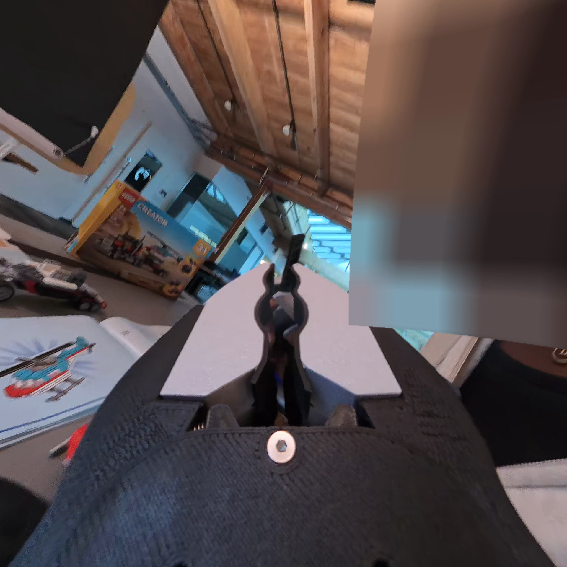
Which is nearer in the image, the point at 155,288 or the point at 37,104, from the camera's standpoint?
the point at 37,104

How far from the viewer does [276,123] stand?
4083mm

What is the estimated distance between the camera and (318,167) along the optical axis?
4.071m

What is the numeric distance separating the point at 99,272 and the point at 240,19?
3.897m

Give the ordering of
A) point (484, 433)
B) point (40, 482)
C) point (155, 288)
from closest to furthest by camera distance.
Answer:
1. point (40, 482)
2. point (484, 433)
3. point (155, 288)

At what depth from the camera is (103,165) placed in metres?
4.103

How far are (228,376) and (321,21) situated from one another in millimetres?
3330

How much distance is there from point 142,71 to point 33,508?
5617 mm

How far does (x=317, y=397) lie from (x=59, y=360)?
0.841 feet

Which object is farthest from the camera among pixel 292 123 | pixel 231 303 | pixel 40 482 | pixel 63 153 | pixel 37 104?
pixel 292 123

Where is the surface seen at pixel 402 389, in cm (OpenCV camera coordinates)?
(3.2, 2.9, 6.4)

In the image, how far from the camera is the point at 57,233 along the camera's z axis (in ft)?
10.855

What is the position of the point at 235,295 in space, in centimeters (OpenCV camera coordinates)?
(-2.0, 0.5, 10.0)

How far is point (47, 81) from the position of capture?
14.32 inches

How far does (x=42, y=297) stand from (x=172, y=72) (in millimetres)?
5412

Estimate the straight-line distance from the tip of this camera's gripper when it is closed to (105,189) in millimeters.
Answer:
5508

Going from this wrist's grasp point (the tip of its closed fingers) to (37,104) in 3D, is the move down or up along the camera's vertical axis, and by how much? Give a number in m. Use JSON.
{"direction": "up", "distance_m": 0.261}

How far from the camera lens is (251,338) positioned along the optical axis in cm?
8.0

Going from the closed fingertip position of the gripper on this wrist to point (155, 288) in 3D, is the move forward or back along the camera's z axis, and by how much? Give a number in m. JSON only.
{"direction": "forward", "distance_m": 0.493}

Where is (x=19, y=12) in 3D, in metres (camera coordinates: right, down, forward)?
(-0.355, -0.364, 0.320)

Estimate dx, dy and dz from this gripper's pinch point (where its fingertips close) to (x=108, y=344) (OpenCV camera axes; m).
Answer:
(-0.205, 0.081, 0.136)

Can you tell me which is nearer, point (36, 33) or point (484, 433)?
point (484, 433)

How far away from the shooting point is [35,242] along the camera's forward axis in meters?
0.447

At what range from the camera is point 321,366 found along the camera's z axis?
0.070 metres

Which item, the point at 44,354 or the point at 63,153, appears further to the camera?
the point at 63,153

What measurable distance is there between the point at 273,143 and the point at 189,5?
2.042m

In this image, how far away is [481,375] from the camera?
8.71 inches
